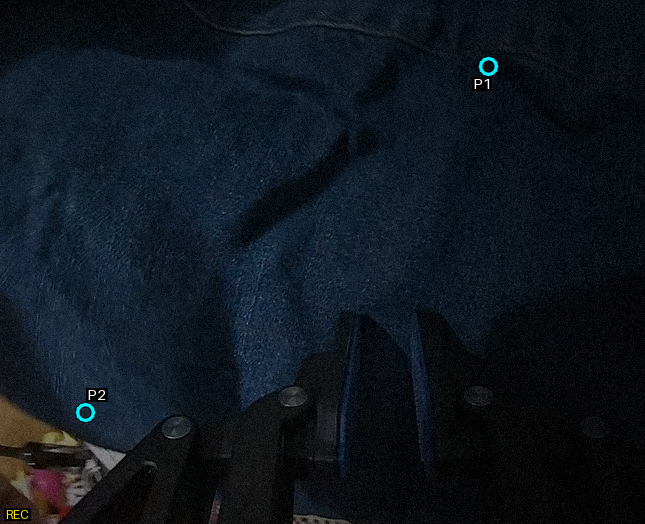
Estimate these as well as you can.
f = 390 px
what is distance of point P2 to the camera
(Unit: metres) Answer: 0.112
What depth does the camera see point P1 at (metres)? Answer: 0.119
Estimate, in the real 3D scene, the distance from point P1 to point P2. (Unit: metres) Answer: 0.194
